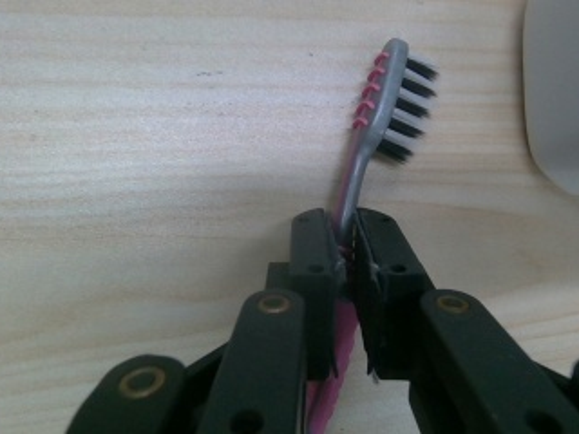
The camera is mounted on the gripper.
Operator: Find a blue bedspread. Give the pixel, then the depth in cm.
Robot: Not in view
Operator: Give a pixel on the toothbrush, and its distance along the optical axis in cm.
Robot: (x=379, y=116), 10.6 cm
